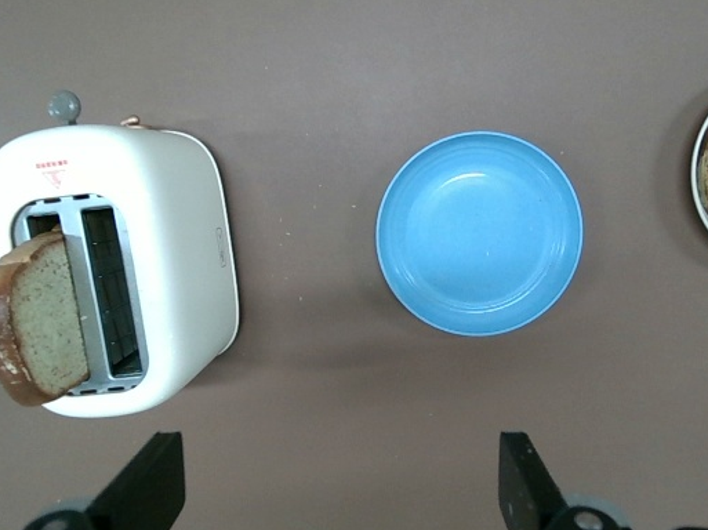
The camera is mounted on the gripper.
Prompt: Tell me which is smaller in real life, the slice or the blue plate at column 478, row 228.
Response: The slice

Prompt: Given that the toaster won't move, must the blue plate at column 478, row 228 go left or right to reach it?
Response: Left

Prompt: To drag the toaster across to the slice, does it go up or down in the image?
Response: Down

Prompt: The blue plate at column 478, row 228 is fixed in place; which horizontal direction should the slice be shifted to reach it?
Response: Right

Prompt: The blue plate at column 478, row 228 is staying where it is; to get the slice there, must it go farther from the camera or closer to it?
Response: Farther

